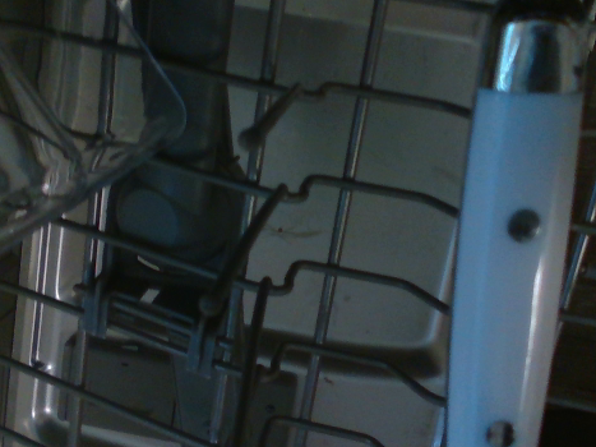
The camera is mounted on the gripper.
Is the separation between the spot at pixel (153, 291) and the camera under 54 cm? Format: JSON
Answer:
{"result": true}
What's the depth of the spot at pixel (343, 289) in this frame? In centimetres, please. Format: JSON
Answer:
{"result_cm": 66.9}
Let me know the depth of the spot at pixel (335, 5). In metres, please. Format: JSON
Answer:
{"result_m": 0.628}
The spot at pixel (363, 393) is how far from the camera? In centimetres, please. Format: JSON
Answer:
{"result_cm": 67.3}
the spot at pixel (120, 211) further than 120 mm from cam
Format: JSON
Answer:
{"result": true}
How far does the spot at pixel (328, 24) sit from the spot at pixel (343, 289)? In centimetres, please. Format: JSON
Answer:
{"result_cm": 22.3}
